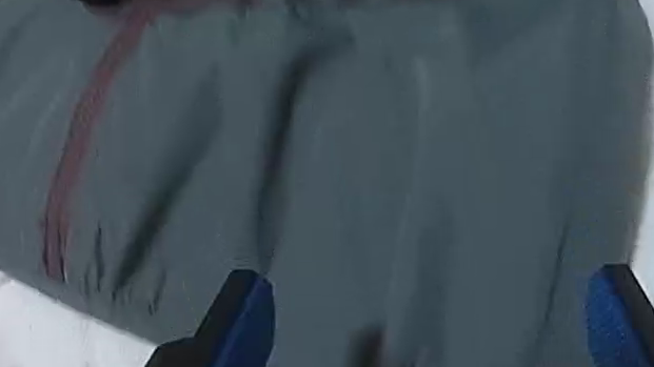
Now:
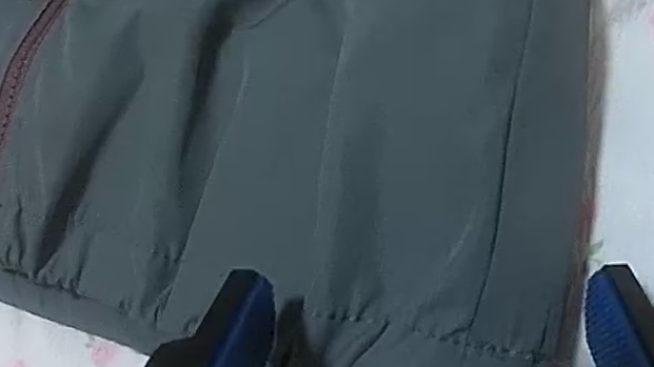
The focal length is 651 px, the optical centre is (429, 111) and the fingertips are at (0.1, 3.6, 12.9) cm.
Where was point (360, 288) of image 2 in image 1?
[427, 350]
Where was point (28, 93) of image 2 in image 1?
[105, 121]
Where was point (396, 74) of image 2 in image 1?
[464, 159]
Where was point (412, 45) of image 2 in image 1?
[480, 134]
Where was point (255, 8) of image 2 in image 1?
[329, 63]
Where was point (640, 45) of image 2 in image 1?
out of view
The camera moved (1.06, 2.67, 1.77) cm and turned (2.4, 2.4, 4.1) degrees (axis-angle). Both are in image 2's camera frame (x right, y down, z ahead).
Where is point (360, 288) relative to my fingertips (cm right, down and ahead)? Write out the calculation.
In image 1: (427, 350)
Lens distortion: too large to triangulate
Estimated depth ~ 12.3 cm
Right of the camera ~ -1.3 cm
Down from the camera ~ 3.5 cm
Offset = (right, down, depth) - fingertips = (-1.3, 3.5, 12.3) - (0.1, 3.6, 12.9) = (-1.4, -0.1, -0.6) cm
Between the fingers? yes
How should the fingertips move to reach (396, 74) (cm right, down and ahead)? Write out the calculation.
In image 1: (464, 159)
Lens distortion: small
Corrected for the turn = (464, 159) rotated by (-2.4, -2.4, -4.1) degrees = (441, 185)
Disparity in y = 185 - 74 = 111 px
Pixels from centre = 185 - 111 = 74 px
Depth = (focal length * move down - pixels from centre * move ahead) / disparity = (651 * 2.67 - 74 * 1.77) / 111 = (1738.17 - 130.98) / 111 = 1607.19 / 111 = 14.5 cm
Right of the camera = (x - centre x) * depth / focal length = (396 - 429) * 14.5 / 651 = -0.7 cm
Down from the camera = (y - centre y) * depth / focal length = (74 - 111) * 14.5 / 651 = -0.8 cm
Offset = (right, down, depth) - fingertips = (-0.7, -0.8, 14.5) - (0.1, 3.6, 12.9) = (-0.8, -4.4, 1.6) cm
Between the fingers? no
